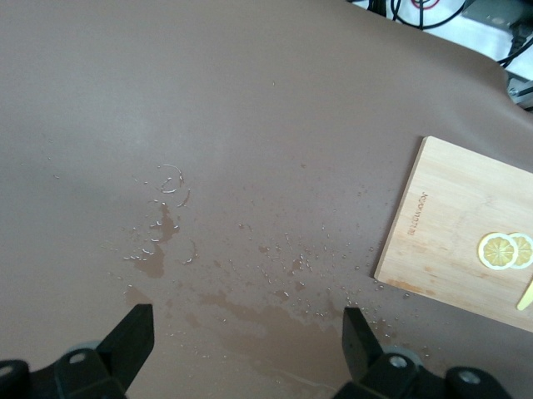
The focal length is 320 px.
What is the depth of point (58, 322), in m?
0.505
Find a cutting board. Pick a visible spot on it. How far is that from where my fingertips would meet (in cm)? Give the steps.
Where the fingertips would meet: at (248, 324), depth ≈ 16.4 cm
Cutting board: at (463, 195), depth ≈ 50.3 cm
Ahead = object depth − fingertip depth = 50.3 − 16.4 = 33.9 cm
Right of the fingertips ≈ 31.5 cm
Down from the fingertips ≈ -7.4 cm
Distance = √(ahead² + right² + down²) = √(33.9² + 31.5² + (-7.4)²) = 46.9 cm
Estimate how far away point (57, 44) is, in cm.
48.6
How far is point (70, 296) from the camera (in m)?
0.504
